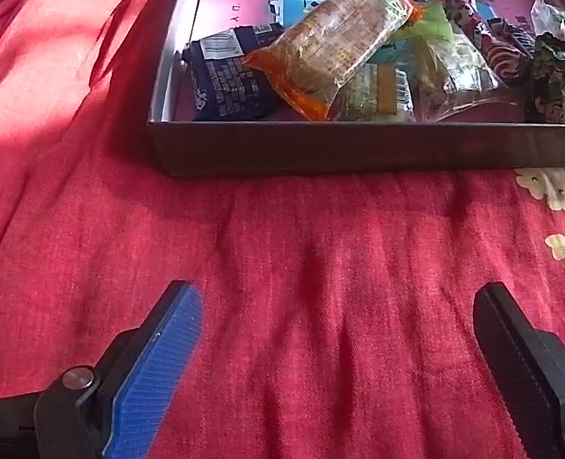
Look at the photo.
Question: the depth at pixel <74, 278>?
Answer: 18.0 centimeters

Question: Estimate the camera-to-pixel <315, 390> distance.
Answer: 16.5 centimeters

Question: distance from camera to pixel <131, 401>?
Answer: 7.8 centimeters

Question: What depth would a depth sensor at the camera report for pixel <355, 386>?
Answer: 16.5 centimeters

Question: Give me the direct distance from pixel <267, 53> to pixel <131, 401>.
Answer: 16.5 centimeters

